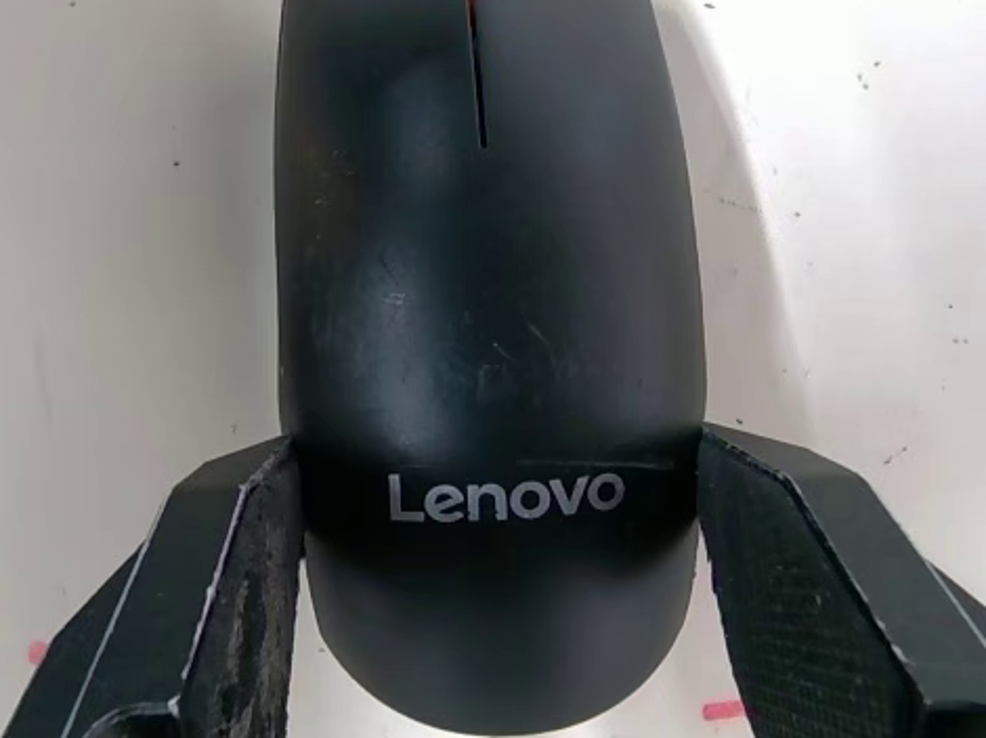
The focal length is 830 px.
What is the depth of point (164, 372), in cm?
13.9
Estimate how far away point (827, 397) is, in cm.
13.5
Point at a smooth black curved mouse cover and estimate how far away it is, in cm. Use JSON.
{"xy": [491, 336], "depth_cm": 9.2}
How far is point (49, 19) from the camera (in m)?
0.15
